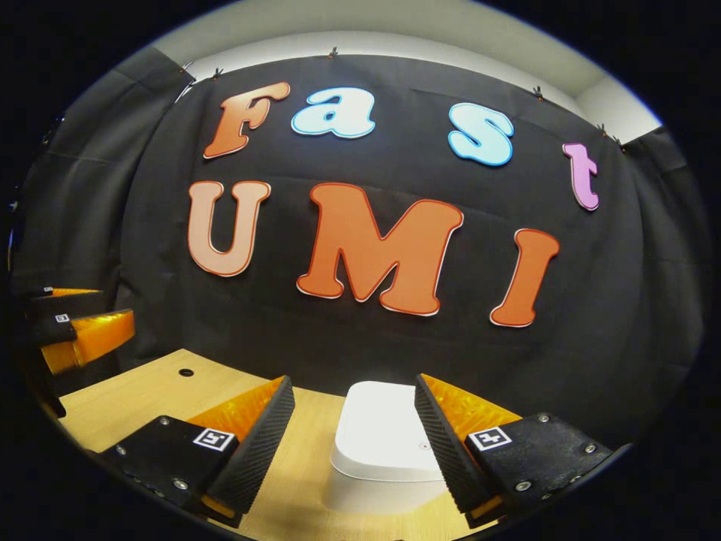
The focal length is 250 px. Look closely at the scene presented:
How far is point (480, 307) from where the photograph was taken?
1.828 feet

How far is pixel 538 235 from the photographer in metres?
0.504

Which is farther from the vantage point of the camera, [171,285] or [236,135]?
[171,285]

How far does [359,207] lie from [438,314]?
34.9 cm

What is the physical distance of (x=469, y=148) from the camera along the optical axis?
493 millimetres

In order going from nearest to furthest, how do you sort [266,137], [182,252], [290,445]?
[290,445], [266,137], [182,252]

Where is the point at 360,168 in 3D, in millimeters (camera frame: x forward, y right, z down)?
(520, 3, -271)

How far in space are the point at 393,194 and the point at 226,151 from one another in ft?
1.634

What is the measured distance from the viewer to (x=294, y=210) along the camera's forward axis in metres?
0.541

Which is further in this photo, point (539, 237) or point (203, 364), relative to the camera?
point (203, 364)

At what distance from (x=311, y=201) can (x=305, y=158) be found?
131 millimetres

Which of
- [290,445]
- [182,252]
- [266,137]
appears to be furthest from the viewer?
[182,252]

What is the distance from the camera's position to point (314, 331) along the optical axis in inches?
23.40

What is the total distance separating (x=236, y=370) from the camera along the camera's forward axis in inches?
25.61

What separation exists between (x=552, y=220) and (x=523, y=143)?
257 millimetres

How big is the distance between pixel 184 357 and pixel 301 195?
0.727m

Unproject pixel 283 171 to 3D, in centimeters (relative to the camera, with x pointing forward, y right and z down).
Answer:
(53.0, -18.8, -28.0)

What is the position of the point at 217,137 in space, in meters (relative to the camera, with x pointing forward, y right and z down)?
(0.532, -0.431, -0.468)

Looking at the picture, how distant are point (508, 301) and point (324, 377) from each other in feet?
1.850

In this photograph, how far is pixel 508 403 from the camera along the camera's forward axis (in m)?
0.605

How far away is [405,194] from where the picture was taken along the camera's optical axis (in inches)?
20.59

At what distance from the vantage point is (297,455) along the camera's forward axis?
414 mm
